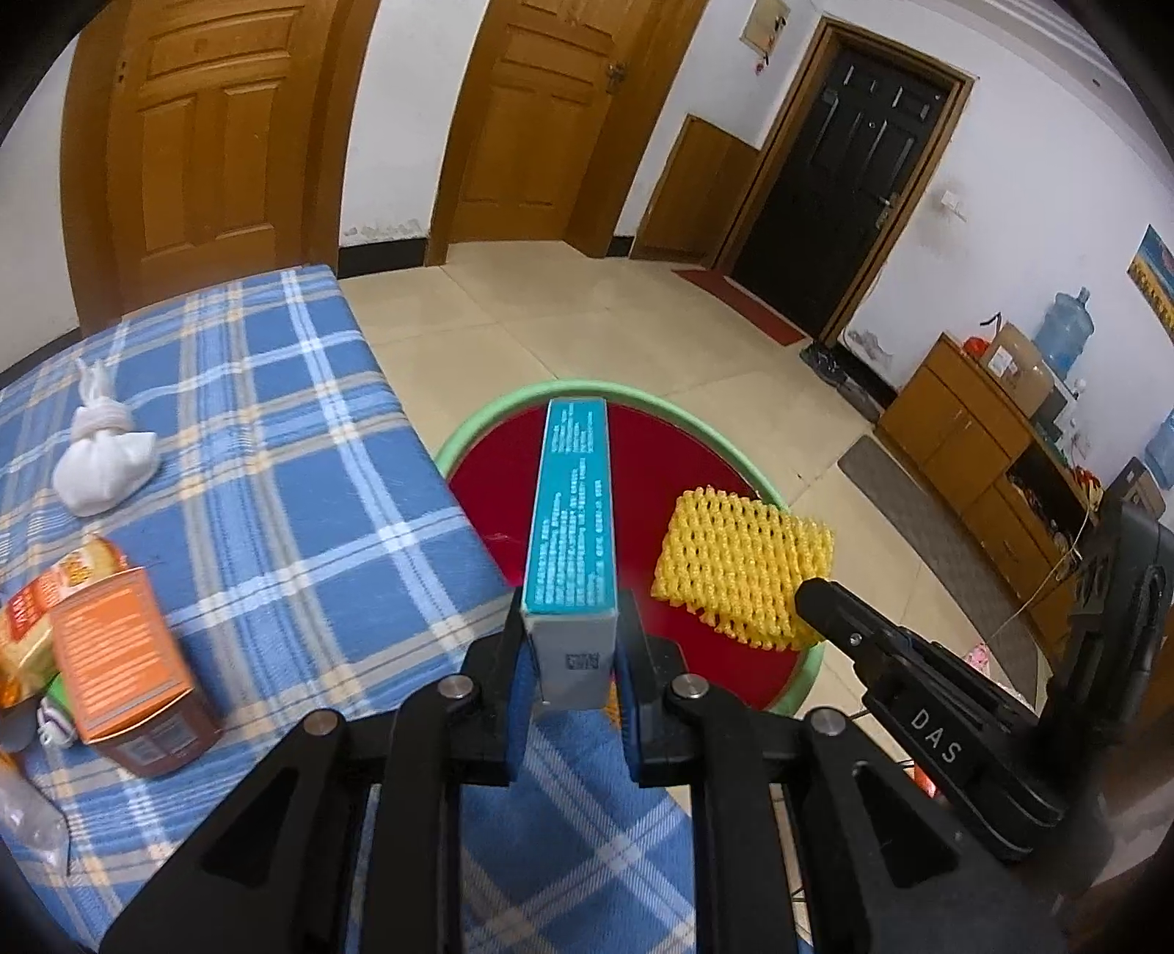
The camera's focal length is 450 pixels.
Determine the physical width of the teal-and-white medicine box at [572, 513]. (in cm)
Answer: 1.9 cm
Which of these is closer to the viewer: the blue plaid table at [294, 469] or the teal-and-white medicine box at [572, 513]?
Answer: The teal-and-white medicine box
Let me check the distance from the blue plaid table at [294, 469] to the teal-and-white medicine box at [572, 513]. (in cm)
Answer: 14.9 cm
